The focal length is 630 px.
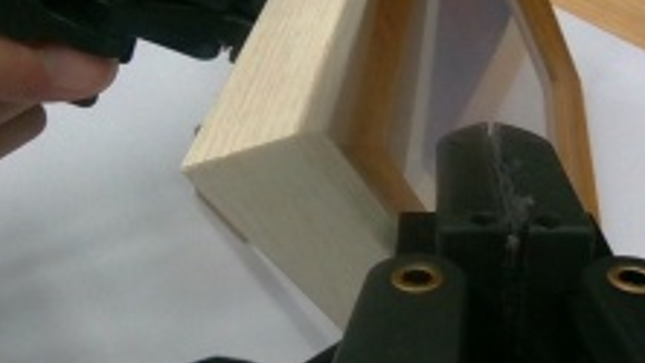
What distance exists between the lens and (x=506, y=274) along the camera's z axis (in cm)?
7.6

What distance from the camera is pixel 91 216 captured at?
35.0 centimetres

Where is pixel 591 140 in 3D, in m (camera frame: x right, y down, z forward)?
(0.147, -0.022, 0.328)

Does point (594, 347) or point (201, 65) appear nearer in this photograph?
point (594, 347)

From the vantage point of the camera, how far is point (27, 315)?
0.312m

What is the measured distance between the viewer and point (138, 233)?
33.6cm

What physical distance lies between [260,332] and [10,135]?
0.132 meters

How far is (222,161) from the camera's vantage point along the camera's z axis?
82mm

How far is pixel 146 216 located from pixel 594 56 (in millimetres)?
281

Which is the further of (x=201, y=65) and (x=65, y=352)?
(x=201, y=65)

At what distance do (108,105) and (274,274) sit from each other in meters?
0.182

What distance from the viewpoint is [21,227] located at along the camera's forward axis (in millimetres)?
352

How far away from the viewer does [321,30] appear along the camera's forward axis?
0.309 feet

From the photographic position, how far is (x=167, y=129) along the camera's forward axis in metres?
0.393

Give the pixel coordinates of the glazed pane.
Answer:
(466,47)

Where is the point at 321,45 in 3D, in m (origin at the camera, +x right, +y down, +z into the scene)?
(0.000, -0.020, 0.091)

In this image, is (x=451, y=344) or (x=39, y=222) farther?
(x=39, y=222)

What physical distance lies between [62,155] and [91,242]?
7.7 centimetres
